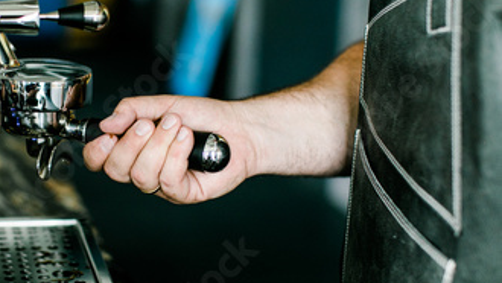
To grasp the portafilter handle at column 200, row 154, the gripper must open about 1.2in.
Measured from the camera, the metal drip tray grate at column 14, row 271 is 42.7in away.
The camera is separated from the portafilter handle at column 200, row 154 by 41.0in.
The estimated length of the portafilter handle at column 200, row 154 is 5.5in.
